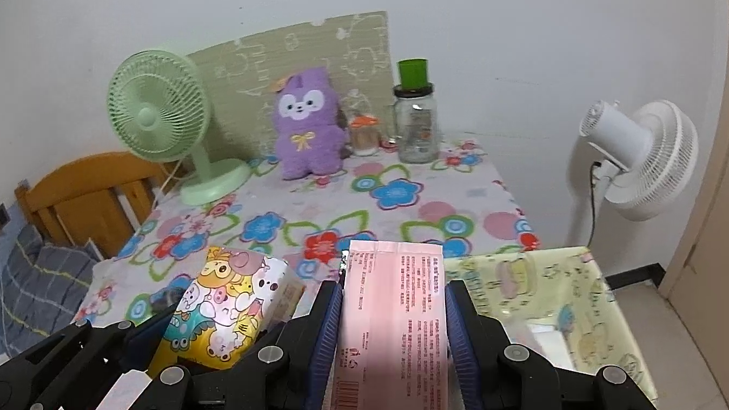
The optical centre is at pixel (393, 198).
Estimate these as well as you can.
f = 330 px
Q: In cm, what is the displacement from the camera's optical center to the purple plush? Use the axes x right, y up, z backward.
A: (-15.4, 11.5, -60.3)
